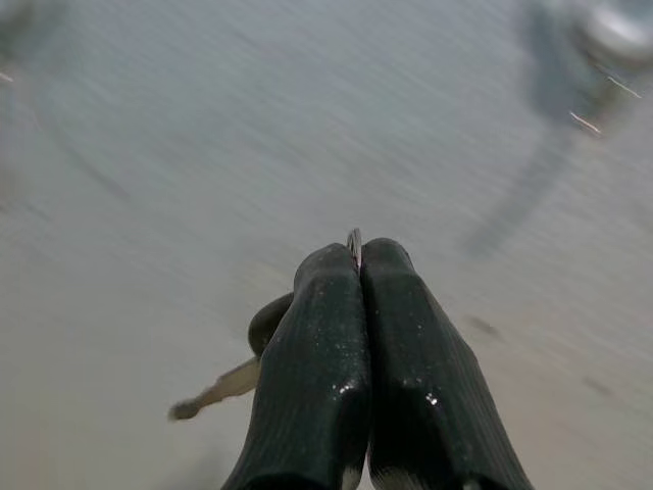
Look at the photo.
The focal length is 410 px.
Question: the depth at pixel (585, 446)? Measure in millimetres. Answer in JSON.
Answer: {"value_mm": 193}

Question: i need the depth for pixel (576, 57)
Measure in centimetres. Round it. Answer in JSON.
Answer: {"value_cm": 15}

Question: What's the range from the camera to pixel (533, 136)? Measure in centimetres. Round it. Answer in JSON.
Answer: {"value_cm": 16}

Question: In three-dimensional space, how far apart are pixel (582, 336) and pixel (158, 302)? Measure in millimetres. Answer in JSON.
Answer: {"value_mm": 228}

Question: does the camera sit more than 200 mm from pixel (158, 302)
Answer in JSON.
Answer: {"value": true}

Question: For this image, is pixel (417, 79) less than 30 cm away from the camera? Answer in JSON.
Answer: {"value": true}

